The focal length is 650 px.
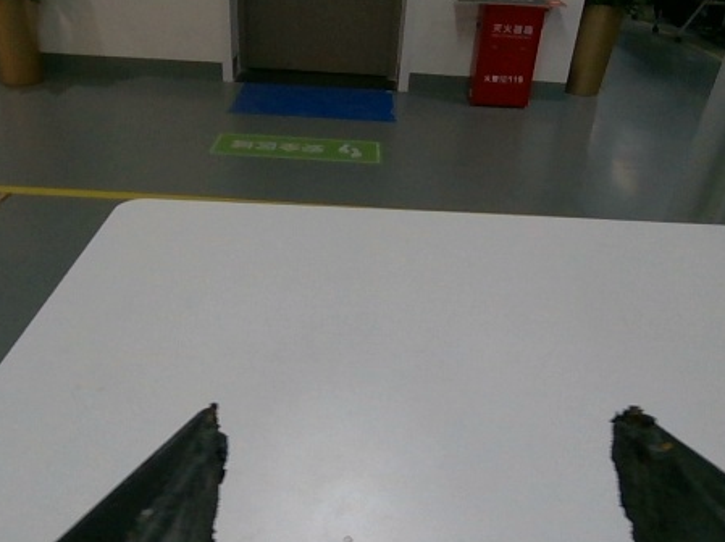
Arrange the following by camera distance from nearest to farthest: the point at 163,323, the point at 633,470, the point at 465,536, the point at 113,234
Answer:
the point at 633,470 < the point at 465,536 < the point at 163,323 < the point at 113,234

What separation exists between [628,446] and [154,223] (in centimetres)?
65.4

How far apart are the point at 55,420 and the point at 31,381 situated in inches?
2.01

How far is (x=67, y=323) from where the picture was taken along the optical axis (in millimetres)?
515

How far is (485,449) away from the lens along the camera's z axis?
1.350ft

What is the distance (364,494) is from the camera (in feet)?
1.214

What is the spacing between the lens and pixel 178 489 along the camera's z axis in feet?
0.257

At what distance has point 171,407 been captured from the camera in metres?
0.433

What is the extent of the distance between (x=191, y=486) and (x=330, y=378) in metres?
0.395

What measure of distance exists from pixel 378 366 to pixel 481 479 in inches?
5.10

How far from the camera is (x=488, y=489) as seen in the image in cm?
38.0

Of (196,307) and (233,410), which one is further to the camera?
(196,307)

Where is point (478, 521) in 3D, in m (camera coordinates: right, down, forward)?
(0.065, 0.141, 0.356)

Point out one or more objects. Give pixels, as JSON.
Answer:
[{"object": "grey floor", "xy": [129, 128]}, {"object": "blue mat", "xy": [317, 102]}, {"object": "green marking", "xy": [297, 147]}, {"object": "red box", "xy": [507, 50]}]

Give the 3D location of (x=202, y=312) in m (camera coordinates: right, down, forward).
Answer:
(-0.135, 0.035, 0.542)

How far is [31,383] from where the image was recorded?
44.5cm

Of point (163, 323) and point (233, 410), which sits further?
point (163, 323)

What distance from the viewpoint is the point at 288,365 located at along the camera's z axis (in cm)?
48.4
